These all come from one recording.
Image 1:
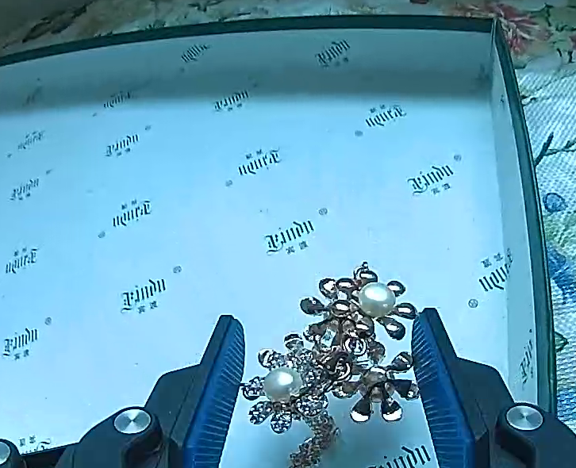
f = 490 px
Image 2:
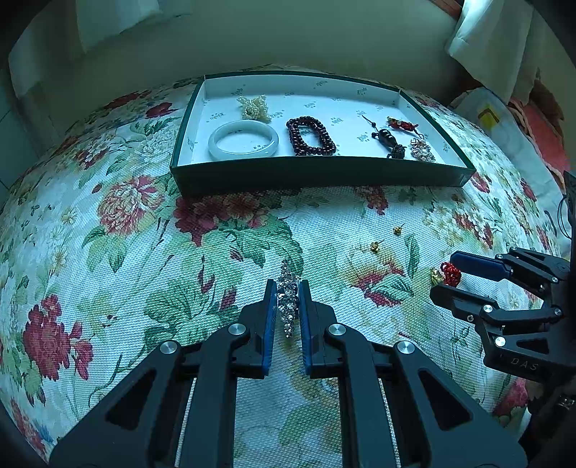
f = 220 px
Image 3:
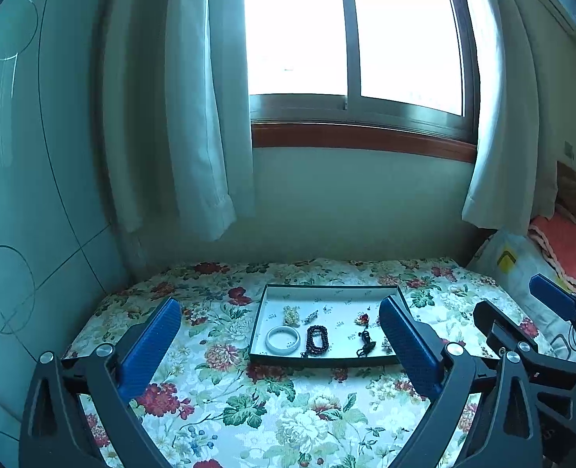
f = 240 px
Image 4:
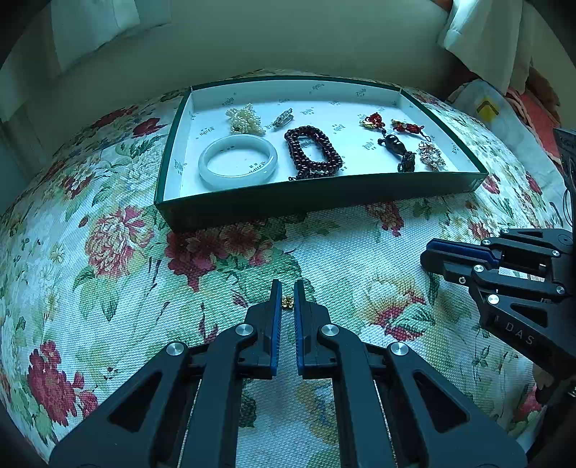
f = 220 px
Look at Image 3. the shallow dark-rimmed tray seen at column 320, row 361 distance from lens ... 38.3 centimeters
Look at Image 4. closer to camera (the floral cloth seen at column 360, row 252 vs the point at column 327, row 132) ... The floral cloth seen at column 360, row 252
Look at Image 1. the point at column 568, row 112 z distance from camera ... 19.8 centimeters
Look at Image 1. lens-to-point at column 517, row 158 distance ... 15.2 centimeters
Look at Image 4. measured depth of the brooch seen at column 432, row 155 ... 20.6 centimeters
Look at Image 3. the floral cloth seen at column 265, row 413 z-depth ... 31.1 centimeters
